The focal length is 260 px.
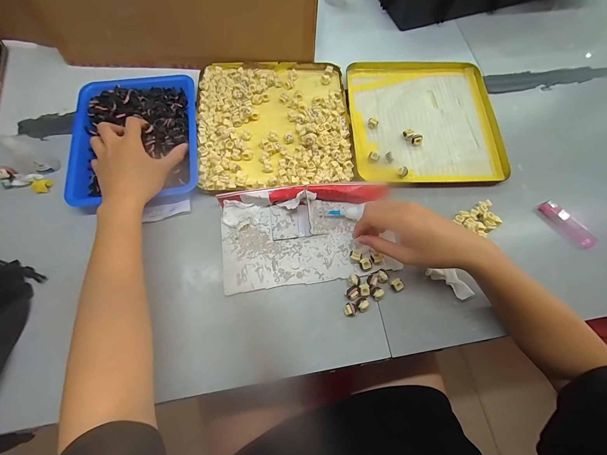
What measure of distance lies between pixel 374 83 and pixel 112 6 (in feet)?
1.390

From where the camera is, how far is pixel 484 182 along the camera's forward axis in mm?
399

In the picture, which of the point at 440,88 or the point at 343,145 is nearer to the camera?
the point at 343,145

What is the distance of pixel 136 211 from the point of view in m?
0.310

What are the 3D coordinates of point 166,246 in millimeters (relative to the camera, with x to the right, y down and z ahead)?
(-186, 26, 355)

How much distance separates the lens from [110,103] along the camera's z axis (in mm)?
388

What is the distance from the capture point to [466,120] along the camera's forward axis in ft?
1.450

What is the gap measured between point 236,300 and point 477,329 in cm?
30.8

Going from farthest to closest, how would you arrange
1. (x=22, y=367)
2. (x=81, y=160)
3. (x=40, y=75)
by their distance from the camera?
(x=40, y=75)
(x=81, y=160)
(x=22, y=367)

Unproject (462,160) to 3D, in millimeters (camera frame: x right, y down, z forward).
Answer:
(254, -106, 419)

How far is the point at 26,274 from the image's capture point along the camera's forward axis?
33.0 centimetres

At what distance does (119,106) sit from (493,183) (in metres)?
0.569

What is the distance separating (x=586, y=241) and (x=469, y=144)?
21.0cm

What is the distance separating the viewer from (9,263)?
33.0cm

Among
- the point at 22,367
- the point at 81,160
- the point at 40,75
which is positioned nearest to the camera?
the point at 22,367

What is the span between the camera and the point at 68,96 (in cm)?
43.4

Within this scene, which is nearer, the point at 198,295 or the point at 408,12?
the point at 198,295

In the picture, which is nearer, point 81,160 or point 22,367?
point 22,367

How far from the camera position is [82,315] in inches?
9.52

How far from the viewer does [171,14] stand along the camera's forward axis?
398 mm

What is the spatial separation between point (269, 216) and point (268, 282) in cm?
9.2

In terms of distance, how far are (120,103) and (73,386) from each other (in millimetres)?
368

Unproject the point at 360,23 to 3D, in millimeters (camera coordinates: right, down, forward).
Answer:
(122, -433, 558)
